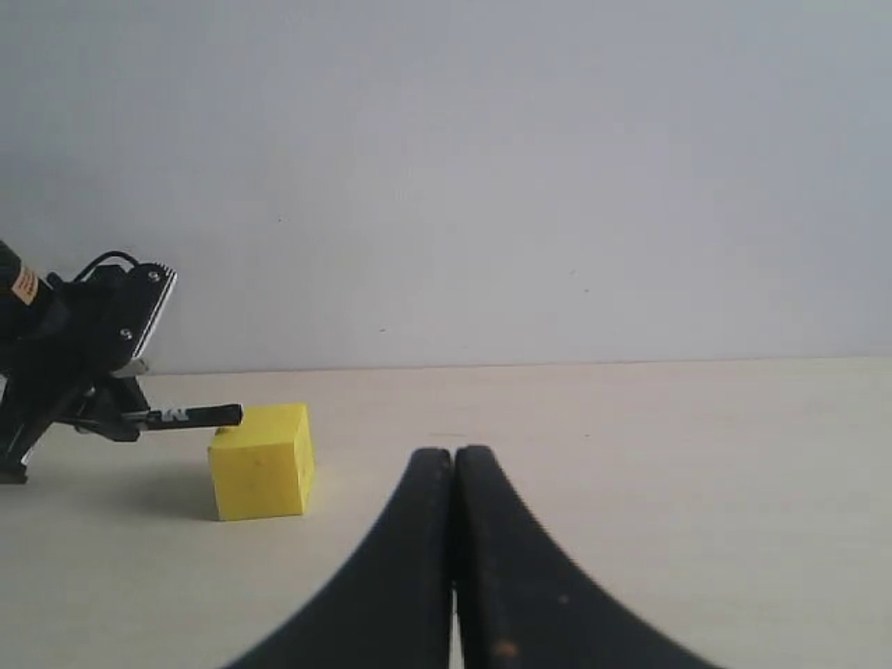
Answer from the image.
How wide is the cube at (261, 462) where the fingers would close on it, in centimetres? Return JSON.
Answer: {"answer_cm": 7}
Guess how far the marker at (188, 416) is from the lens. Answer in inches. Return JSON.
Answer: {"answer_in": 18}
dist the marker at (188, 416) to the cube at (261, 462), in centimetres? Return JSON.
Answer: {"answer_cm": 6}
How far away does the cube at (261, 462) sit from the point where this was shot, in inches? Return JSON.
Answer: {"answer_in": 18}
